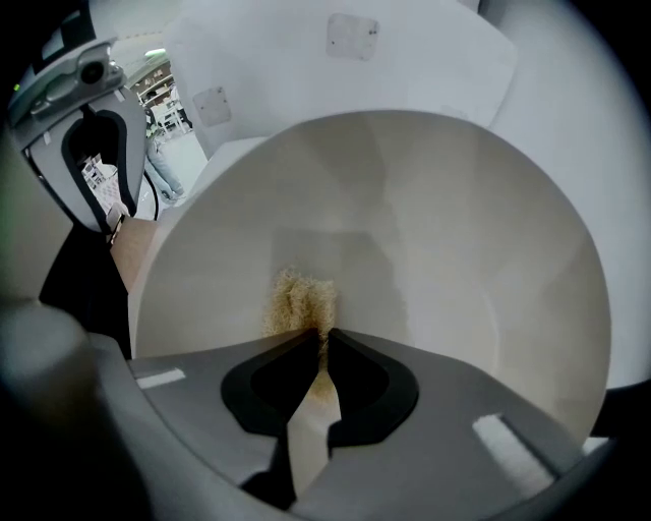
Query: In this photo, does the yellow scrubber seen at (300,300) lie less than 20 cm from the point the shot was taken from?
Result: yes
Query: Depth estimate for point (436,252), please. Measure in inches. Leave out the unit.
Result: 5
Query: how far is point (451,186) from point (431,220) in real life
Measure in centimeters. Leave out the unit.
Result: 3
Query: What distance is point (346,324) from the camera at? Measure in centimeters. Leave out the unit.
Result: 11
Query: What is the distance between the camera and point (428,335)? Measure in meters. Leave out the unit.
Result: 0.10
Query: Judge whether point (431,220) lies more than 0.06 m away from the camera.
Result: yes
